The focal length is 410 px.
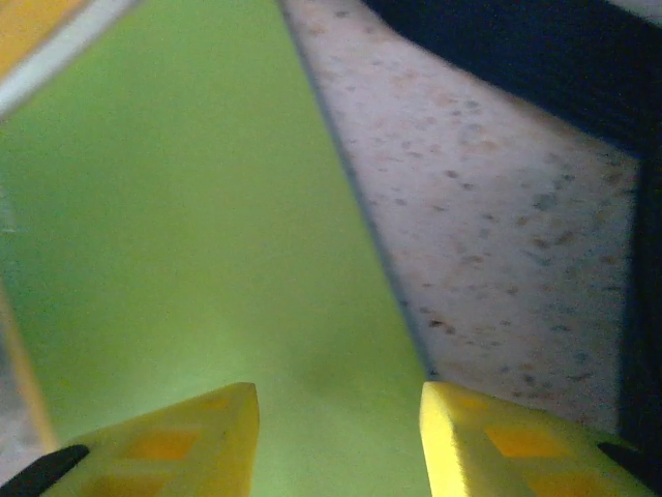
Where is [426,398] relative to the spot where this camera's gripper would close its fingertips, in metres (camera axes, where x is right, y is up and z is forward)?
(0.019, 0.003, -0.006)

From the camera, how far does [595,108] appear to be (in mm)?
87

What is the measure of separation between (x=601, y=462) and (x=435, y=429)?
0.030 meters

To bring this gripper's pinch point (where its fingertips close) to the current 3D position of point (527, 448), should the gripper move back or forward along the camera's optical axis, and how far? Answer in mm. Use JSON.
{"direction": "back", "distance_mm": 24}

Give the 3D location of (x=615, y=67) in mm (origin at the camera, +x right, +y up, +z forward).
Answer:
(60, 39, 85)

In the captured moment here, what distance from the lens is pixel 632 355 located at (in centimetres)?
9.1

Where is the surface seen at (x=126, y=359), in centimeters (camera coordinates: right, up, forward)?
(-7.1, -3.7, 13.9)

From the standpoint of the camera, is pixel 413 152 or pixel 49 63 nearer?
pixel 413 152

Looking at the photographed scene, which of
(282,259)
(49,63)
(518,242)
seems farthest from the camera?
(49,63)

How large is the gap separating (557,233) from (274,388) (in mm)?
87

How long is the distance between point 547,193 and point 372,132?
0.045m

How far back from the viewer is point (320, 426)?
117 millimetres

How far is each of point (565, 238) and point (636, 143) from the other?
24mm

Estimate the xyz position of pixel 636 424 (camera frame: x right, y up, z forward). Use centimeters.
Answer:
(6.9, -3.9, 9.1)

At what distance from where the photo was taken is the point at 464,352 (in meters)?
0.103

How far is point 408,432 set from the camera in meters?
0.109

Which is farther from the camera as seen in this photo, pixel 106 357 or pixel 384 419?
pixel 106 357

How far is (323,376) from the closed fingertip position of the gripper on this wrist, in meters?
0.023

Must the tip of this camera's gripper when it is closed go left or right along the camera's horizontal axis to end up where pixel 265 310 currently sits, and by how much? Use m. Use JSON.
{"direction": "left", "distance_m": 0.021}

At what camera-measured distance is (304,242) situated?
4.48 inches

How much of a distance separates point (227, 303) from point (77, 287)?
6.2 centimetres

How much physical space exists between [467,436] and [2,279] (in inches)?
6.95

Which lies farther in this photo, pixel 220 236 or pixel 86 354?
pixel 86 354

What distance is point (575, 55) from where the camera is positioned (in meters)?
0.087

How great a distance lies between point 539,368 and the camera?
0.319 ft

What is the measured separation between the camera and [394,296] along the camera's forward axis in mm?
107

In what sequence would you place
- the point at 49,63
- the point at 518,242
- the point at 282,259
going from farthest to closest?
the point at 49,63
the point at 282,259
the point at 518,242
